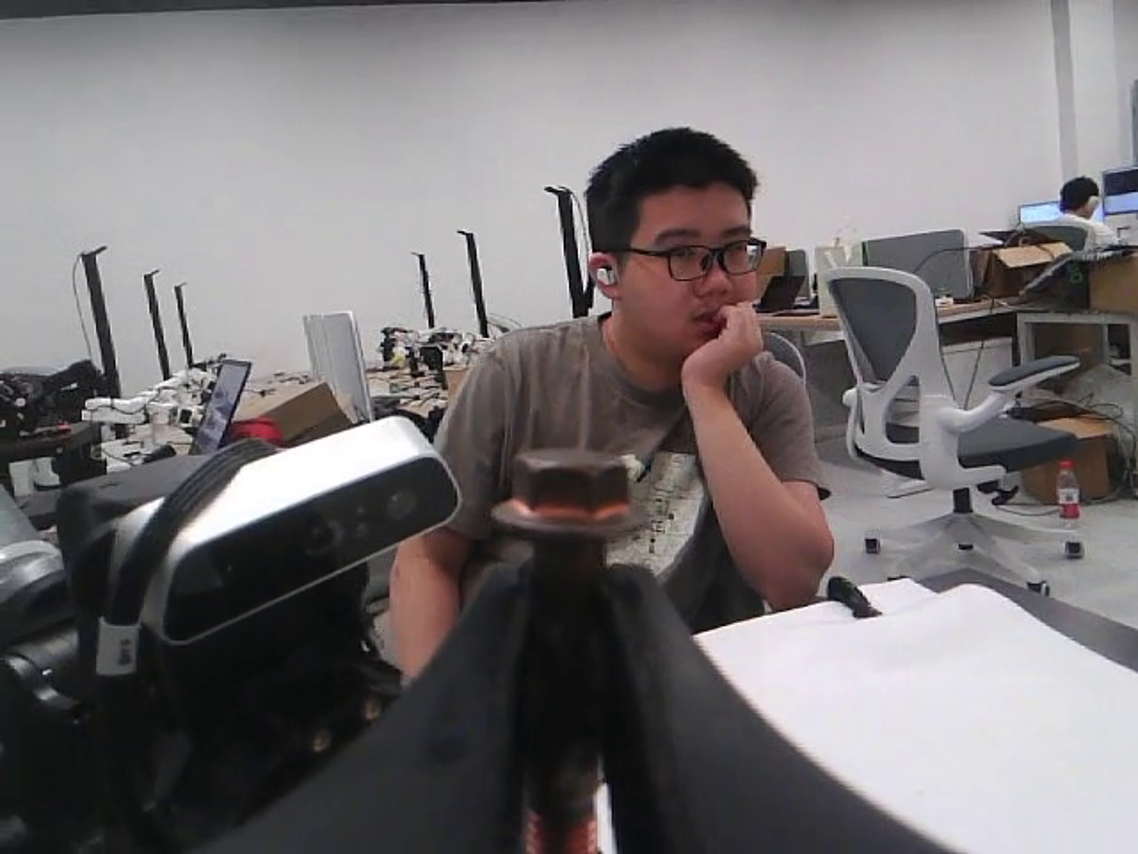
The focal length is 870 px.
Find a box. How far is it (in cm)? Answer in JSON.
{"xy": [1092, 431], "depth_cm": 314.1}
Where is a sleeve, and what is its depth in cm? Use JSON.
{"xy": [472, 435], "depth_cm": 93.2}
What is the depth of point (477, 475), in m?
0.92
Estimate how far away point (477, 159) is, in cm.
443.1
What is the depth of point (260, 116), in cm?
413.1
